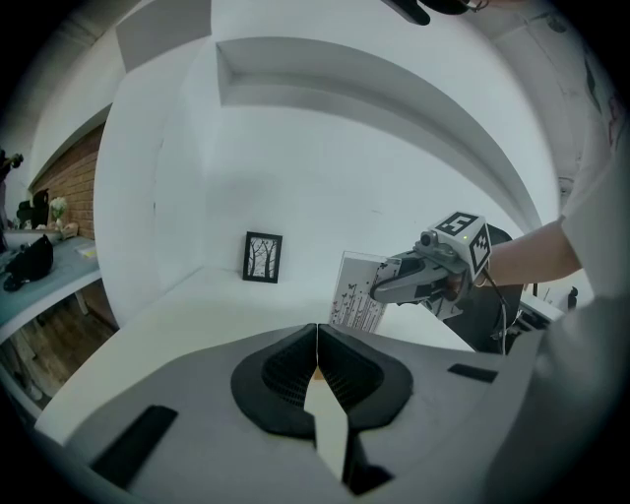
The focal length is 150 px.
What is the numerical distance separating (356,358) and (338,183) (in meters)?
0.461

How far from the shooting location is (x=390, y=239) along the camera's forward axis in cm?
50.3

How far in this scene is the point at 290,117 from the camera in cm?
36.6

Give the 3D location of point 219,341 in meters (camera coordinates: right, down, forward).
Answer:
(-0.174, 0.163, 0.216)

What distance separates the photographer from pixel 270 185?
0.419m

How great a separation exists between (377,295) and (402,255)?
93 millimetres

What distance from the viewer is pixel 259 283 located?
44.6 centimetres

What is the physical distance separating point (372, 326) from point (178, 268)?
0.488 m

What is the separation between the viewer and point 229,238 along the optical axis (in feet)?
1.453

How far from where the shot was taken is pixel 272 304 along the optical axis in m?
0.362

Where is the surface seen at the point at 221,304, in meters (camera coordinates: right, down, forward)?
(-0.223, 0.128, 0.309)

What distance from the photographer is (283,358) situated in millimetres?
67

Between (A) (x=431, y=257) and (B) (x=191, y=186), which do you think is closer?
(A) (x=431, y=257)

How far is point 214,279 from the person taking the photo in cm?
39.6

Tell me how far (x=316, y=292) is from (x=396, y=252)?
0.331 m

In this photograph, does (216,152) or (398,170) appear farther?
(398,170)

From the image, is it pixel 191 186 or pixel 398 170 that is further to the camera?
pixel 398 170

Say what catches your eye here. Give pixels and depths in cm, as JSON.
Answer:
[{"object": "card", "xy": [355, 292], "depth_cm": 17.9}]
